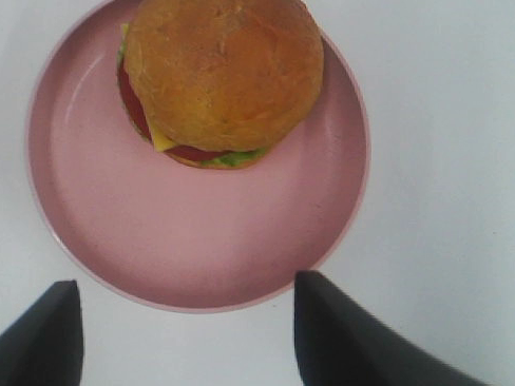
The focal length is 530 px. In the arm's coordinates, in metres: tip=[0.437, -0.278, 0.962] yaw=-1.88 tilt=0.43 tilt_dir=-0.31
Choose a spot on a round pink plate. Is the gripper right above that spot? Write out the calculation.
Round pink plate: at (191, 247)
Where the gripper would land: (172, 245)
Gap right in the picture ≈ 0.013 m
Gap up in the picture ≈ -0.001 m
Picture right, in the arm's axes = (cos(yaw), sin(yaw)) = (cos(-1.88), sin(-1.88)) = (-0.304, -0.953)
Picture up, in the arm's axes = (-sin(yaw), cos(yaw)) = (0.953, -0.304)
Move = gap right × picture right + gap up × picture up = 0.013 × (-0.304, -0.953) + (-0.001) × (0.953, -0.304) = (-0.005, -0.012) m
New position = tip + move = (0.437, -0.278) + (-0.005, -0.012) = (0.432, -0.290) m
Length of the move = √((-0.005)² + (-0.012)²) = 0.013 m
Lined up (within 0.02 m)? 0.013 < 0.02, so yes
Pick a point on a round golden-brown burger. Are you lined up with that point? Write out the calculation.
Round golden-brown burger: at (222, 59)
Where the gripper would land: (172, 245)
Gap right in the picture ≈ 0.023 m
Gap up in the picture ≈ 0.095 m
Picture right, in the arm's axes = (cos(yaw), sin(yaw)) = (cos(-1.88), sin(-1.88)) = (-0.304, -0.953)
Picture up, in the arm's axes = (-sin(yaw), cos(yaw)) = (0.953, -0.304)
Move = gap right × picture right + gap up × picture up = 0.023 × (-0.304, -0.953) + 0.095 × (0.953, -0.304) = (0.084, -0.051) m
New position = tip + move = (0.437, -0.278) + (0.084, -0.051) = (0.521, -0.329) m
Length of the move = √(0.084² + (-0.051)²) = 0.098 m
Lined up (within 0.02 m)? 0.098 ≥ 0.02, so no
